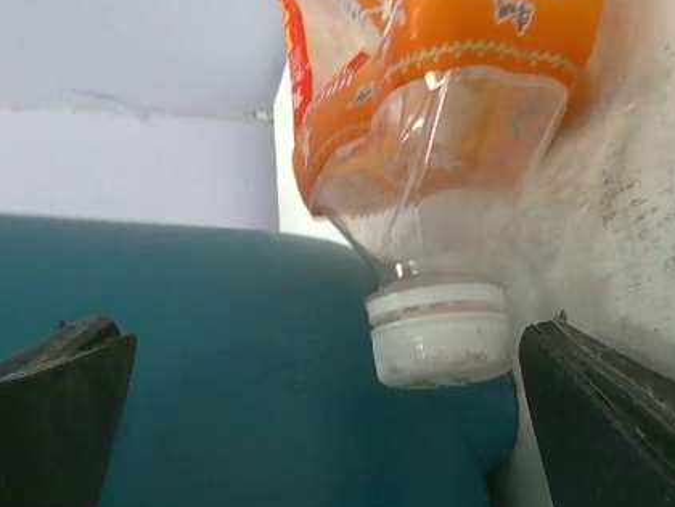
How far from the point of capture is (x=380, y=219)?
164 mm

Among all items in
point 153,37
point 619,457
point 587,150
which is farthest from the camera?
point 153,37

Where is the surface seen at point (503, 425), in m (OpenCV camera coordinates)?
(0.045, 0.046, 0.187)

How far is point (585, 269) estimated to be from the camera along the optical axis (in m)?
0.157

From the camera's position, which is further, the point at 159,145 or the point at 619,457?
the point at 159,145

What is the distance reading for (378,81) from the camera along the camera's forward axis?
14.8 cm

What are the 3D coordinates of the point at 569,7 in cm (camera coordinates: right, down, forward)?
(4.5, -4.7, 13.3)

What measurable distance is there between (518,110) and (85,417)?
100 millimetres

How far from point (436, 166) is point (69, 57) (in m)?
0.520

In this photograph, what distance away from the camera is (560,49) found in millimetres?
135

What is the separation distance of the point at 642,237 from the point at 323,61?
103mm

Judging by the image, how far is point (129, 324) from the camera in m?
0.170

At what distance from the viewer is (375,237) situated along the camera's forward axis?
16.6 centimetres

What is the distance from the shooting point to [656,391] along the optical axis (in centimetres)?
9.8

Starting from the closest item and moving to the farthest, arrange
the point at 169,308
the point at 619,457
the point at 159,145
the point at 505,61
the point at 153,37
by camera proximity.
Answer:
the point at 619,457, the point at 505,61, the point at 169,308, the point at 153,37, the point at 159,145

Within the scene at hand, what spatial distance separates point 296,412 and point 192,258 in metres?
0.053

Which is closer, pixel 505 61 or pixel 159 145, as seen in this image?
pixel 505 61

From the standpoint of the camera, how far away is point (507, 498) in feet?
0.630

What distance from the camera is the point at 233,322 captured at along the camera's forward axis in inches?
7.04

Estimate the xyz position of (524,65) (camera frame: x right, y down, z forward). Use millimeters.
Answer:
(36, -36, 134)

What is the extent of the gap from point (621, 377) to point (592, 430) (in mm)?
11

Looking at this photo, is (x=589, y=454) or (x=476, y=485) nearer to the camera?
(x=589, y=454)

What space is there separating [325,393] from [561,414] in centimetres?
6.6
